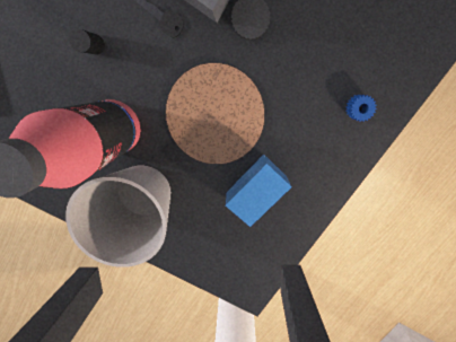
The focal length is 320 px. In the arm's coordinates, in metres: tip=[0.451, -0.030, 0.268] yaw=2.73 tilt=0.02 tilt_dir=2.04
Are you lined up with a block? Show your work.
Block: pixel (256, 191)
Where the gripper would land: (220, 150)
Offset right in the image ≈ 0.034 m
Offset up in the image ≈ -0.031 m
Image right, in the arm's axes = (cos(yaw), sin(yaw)) = (cos(2.73), sin(2.73)) = (-0.916, 0.400)
Image up, in the arm's axes = (-sin(yaw), cos(yaw)) = (-0.400, -0.916)
Move = offset right × image right + offset up × image up = 0.034 × (-0.916, 0.400) + (-0.031) × (-0.400, -0.916) = (-0.019, 0.042) m
New position = tip + move = (0.451, -0.030) + (-0.019, 0.042) = (0.432, 0.012) m
Distance to move = √((-0.019)² + 0.042²) = 0.046 m
Lined up (within 0.02 m)? 0.046 ≥ 0.02, so no
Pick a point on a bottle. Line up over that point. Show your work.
Bottle: pixel (57, 148)
Where the gripper would land: (220, 150)
Offset right in the image ≈ -0.090 m
Offset up in the image ≈ 0.031 m
Image right, in the arm's axes = (cos(yaw), sin(yaw)) = (cos(2.73), sin(2.73)) = (-0.916, 0.400)
Image up, in the arm's axes = (-sin(yaw), cos(yaw)) = (-0.400, -0.916)
Move = offset right × image right + offset up × image up = -0.090 × (-0.916, 0.400) + 0.031 × (-0.400, -0.916) = (0.070, -0.064) m
New position = tip + move = (0.451, -0.030) + (0.070, -0.064) = (0.521, -0.094) m
Distance to move = √(0.070² + (-0.064)²) = 0.095 m
Lined up before moving (within 0.02 m)? 0.095 ≥ 0.02, so no
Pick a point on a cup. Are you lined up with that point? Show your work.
Cup: pixel (121, 216)
Where the gripper would land: (220, 150)
Offset right in the image ≈ -0.104 m
Offset up in the image ≈ -0.063 m
Image right, in the arm's axes = (cos(yaw), sin(yaw)) = (cos(2.73), sin(2.73)) = (-0.916, 0.400)
Image up, in the arm's axes = (-sin(yaw), cos(yaw)) = (-0.400, -0.916)
Move = offset right × image right + offset up × image up = -0.104 × (-0.916, 0.400) + (-0.063) × (-0.400, -0.916) = (0.120, 0.016) m
New position = tip + move = (0.451, -0.030) + (0.120, 0.016) = (0.571, -0.014) m
Distance to move = √(0.120² + 0.016²) = 0.121 m
Lined up (within 0.02 m)? 0.121 ≥ 0.02, so no
